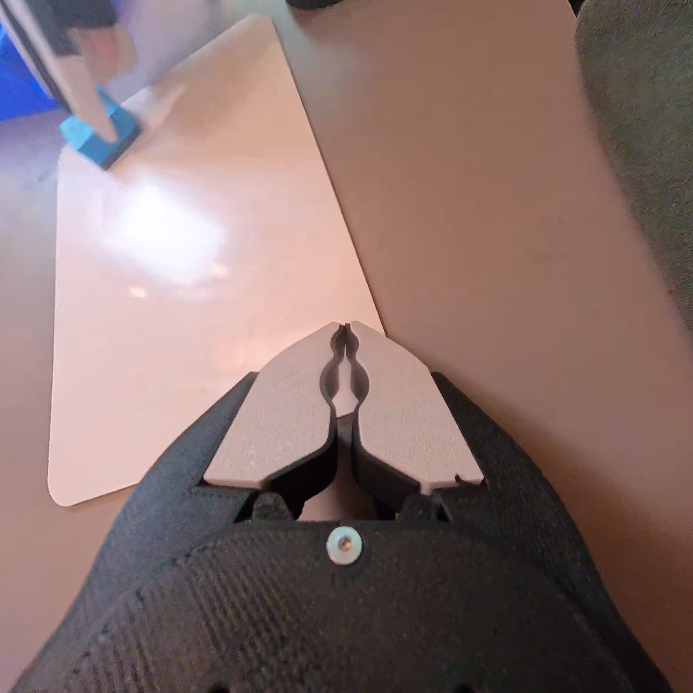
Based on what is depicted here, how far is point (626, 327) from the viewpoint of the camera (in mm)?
116

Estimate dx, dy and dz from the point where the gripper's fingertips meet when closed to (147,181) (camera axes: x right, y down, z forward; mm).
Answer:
(-155, -120, 83)

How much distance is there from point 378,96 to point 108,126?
204 mm

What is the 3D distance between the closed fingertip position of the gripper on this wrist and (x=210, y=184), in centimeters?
15.4

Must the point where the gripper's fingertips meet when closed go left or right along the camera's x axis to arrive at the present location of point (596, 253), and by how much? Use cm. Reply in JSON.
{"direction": "right", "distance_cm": 10.8}

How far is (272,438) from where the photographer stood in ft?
0.240

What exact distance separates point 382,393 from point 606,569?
0.104 metres

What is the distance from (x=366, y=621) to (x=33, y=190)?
429mm

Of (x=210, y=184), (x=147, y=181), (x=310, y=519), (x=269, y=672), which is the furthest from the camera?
(x=147, y=181)

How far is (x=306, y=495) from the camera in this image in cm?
7.3

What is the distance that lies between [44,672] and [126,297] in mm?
215

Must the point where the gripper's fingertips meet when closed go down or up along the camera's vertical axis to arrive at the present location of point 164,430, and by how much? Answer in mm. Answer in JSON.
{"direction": "down", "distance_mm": 58}

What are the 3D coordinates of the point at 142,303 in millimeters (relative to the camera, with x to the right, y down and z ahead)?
(-140, -30, 199)

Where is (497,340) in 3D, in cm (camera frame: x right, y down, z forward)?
(6.7, -0.2, 12.9)

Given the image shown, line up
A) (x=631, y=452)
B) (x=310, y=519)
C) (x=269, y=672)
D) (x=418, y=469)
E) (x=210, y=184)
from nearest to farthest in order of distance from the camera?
(x=269, y=672)
(x=418, y=469)
(x=631, y=452)
(x=310, y=519)
(x=210, y=184)

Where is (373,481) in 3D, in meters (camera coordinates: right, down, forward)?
(0.007, 0.033, 0.072)

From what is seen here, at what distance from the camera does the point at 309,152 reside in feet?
0.607

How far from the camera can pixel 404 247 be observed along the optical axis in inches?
6.00

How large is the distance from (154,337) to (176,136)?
0.165 m

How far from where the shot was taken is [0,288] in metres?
0.256

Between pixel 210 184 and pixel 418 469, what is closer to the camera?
pixel 418 469

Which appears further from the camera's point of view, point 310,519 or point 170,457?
point 310,519

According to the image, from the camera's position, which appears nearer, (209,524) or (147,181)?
(209,524)

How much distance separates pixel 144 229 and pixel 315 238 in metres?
0.141

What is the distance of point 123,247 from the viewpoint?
0.715 ft

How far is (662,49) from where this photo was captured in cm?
11.8

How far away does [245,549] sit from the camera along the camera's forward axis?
4.9 cm
